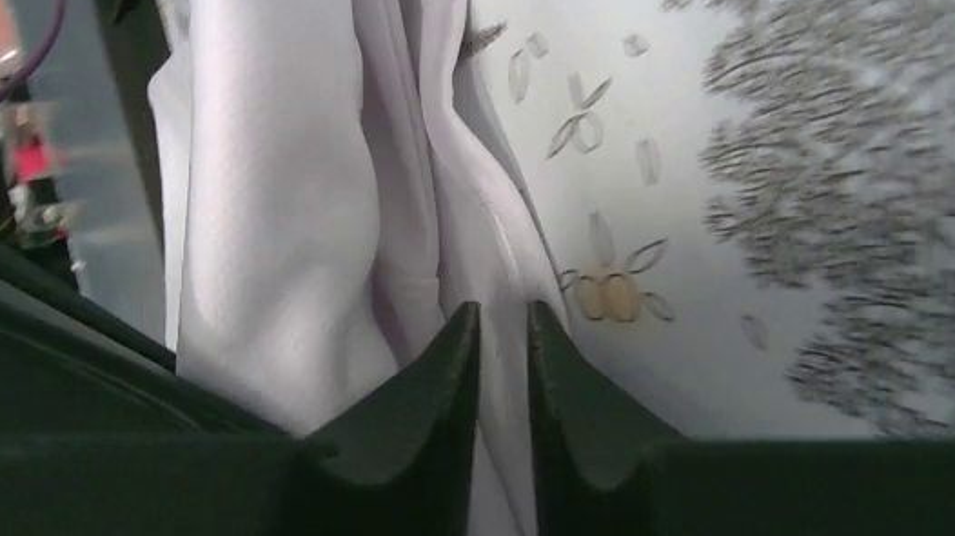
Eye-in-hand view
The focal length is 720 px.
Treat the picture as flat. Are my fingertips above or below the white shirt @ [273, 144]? below
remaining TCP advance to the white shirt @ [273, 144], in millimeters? 15 millimeters
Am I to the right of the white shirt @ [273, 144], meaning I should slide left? yes
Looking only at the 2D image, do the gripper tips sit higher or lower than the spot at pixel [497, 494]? higher
